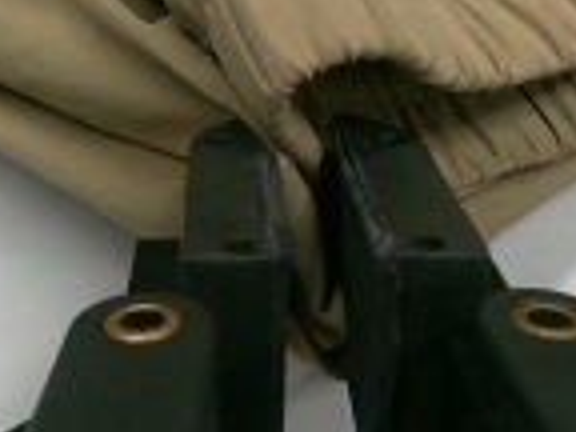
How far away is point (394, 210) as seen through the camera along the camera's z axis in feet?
0.301

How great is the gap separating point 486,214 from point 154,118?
0.169ft

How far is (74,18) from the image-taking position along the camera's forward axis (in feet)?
0.382

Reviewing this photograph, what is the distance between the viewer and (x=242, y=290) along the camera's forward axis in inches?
3.28

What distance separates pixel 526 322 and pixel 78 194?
67 mm

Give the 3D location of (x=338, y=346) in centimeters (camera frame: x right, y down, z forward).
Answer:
(0.6, 1.6, 10.8)

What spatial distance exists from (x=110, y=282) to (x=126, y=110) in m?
0.025

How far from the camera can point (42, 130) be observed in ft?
0.407

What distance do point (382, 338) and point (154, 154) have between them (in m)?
0.052

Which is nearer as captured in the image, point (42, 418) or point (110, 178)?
point (42, 418)

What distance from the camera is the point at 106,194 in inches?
4.72

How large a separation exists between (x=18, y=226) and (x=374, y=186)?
64 millimetres

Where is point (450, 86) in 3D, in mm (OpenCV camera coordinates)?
(22, -17, 119)

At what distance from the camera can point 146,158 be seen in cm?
12.4

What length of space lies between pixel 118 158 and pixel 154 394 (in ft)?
0.200

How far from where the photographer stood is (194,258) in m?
0.083

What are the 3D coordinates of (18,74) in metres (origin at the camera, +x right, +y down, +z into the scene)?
(-0.037, -0.019, 0.119)

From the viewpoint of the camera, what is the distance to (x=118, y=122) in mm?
122

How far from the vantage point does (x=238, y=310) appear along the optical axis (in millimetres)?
84
